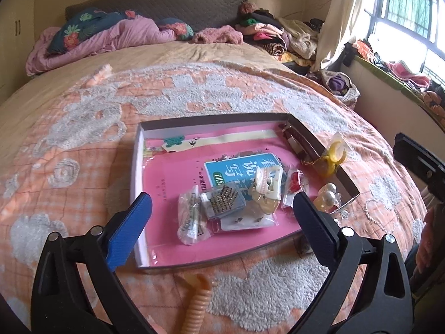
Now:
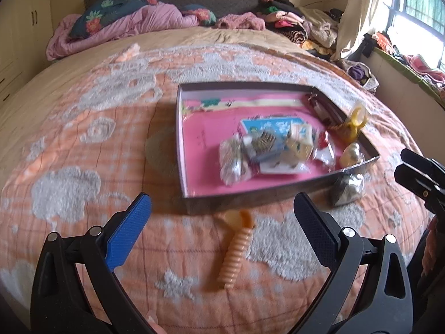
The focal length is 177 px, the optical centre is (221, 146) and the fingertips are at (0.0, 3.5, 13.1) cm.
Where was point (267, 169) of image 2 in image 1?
[228, 225]
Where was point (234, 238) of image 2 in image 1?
[193, 298]
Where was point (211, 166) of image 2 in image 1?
[170, 222]
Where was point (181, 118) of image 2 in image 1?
[141, 163]
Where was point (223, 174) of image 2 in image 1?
[180, 235]
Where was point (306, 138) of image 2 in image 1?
[273, 189]
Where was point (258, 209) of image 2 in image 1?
[219, 267]
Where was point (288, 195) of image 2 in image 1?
[251, 252]
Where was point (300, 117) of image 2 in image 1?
[271, 152]
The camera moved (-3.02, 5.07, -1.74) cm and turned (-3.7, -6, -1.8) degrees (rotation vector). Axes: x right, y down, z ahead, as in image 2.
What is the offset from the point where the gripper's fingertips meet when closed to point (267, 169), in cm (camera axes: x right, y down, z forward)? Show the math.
Match in image 1: (228, 225)
Lens distortion: too large to triangulate
Depth by eye ~ 20.6 cm
Right of the camera ~ 5.6 cm
Down from the camera ~ 2.7 cm
Offset = (right, down, depth) - fingertips = (5.6, 2.7, 20.6) - (0.0, 3.5, 13.1) = (5.6, -0.8, 7.5) cm
Between the fingers? no
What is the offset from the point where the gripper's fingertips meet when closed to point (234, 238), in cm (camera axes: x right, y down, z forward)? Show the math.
Match in image 1: (193, 298)
Lens distortion: too large to triangulate
Depth by eye ~ 15.1 cm
Right of the camera ~ 1.3 cm
Down from the camera ~ 8.7 cm
Offset = (right, down, depth) - fingertips = (1.3, 8.7, 15.1) - (0.0, 3.5, 13.1) = (1.3, 5.2, 2.0) cm
Between the fingers? no
